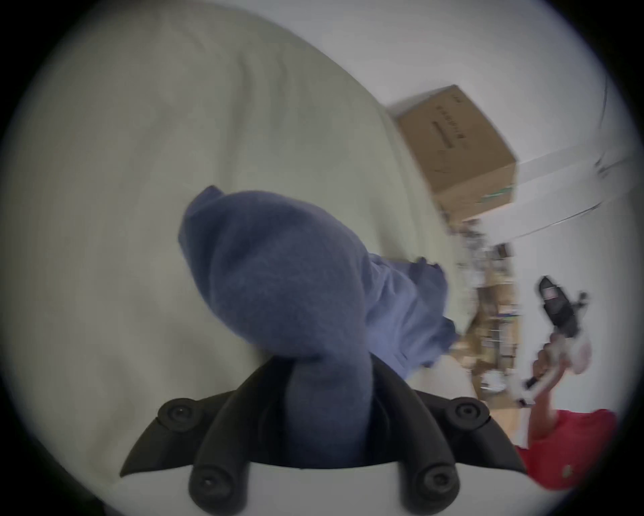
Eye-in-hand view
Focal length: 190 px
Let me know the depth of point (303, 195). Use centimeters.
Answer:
About 19.8 centimeters.
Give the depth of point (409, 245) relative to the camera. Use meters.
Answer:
About 0.399 meters.
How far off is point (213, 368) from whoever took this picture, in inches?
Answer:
About 3.9 inches.
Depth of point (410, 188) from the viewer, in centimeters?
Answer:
About 58.7 centimeters.
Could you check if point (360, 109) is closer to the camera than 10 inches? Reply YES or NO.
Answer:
NO.
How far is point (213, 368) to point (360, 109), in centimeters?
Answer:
About 73.4 centimeters.
